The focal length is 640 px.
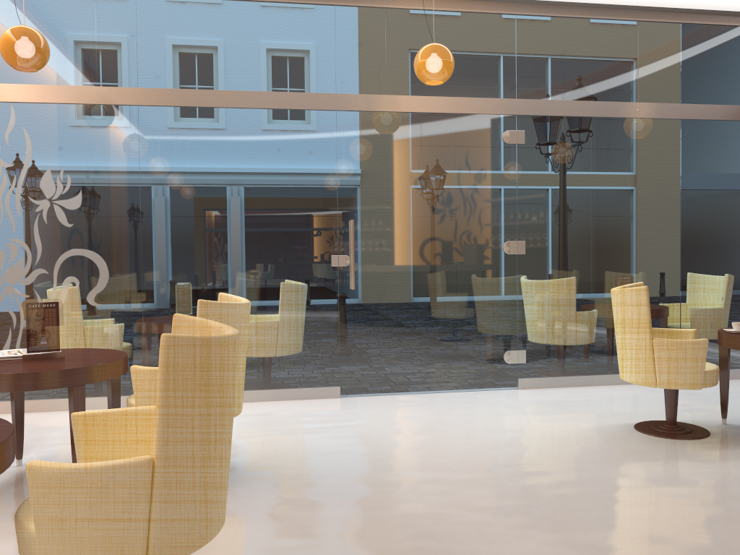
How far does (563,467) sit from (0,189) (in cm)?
467

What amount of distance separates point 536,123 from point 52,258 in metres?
4.33

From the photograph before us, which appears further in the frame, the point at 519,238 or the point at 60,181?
the point at 519,238

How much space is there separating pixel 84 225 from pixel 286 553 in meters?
3.61

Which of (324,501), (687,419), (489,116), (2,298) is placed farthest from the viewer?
(489,116)

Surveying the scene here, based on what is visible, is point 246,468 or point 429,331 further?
point 429,331

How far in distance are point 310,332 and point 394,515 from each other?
2684 mm

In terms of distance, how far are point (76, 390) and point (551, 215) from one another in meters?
4.26

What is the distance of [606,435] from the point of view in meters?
4.34

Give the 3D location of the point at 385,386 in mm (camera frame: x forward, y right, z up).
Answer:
(5674, 138, -969)

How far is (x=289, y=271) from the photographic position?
18.1 feet

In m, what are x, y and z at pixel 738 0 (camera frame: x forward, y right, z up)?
(6.03, 3.46, 2.61)

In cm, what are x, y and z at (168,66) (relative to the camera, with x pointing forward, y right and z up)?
(530, -167, 175)

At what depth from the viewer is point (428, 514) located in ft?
9.97

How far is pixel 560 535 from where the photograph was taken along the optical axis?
2.79 m

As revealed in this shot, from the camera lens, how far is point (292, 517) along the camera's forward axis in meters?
3.02

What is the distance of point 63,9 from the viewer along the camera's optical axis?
517 cm

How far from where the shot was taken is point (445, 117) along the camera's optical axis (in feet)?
18.7

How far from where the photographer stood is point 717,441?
4172mm

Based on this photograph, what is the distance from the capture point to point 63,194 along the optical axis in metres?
5.20

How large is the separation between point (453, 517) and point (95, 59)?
14.7 feet

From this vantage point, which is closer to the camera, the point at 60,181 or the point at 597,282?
the point at 60,181

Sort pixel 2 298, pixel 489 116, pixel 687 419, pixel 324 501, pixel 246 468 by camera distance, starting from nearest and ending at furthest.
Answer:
pixel 324 501 < pixel 246 468 < pixel 687 419 < pixel 2 298 < pixel 489 116
